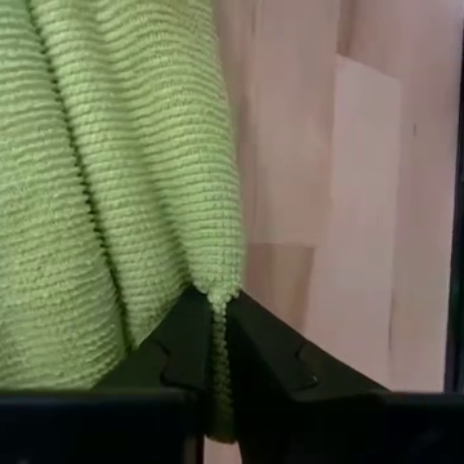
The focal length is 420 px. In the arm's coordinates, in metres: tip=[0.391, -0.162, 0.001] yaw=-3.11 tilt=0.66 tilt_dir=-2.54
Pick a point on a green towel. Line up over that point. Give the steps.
Green towel: at (4, 210)
Going straight down, the gripper lands at: (193, 301)
Gap right in the picture ≈ -0.051 m
Gap up in the picture ≈ 0.025 m
Picture right, in the arm's axes = (cos(yaw), sin(yaw)) = (cos(-3.11), sin(-3.11)) = (-1.000, -0.032)
Picture up, in the arm's axes = (-sin(yaw), cos(yaw)) = (0.032, -1.000)
Move = gap right * picture right + gap up * picture up = -0.051 * (-1.000, -0.032) + 0.025 * (0.032, -1.000) = (0.052, -0.023) m
Goal = tip + move = (0.391, -0.162) + (0.052, -0.023) = (0.443, -0.185) m
Distance to move = sqrt(0.052^2 + (-0.023)^2) = 0.057 m
Already lined up (within 0.02 m)? 0.057 >= 0.02, so no
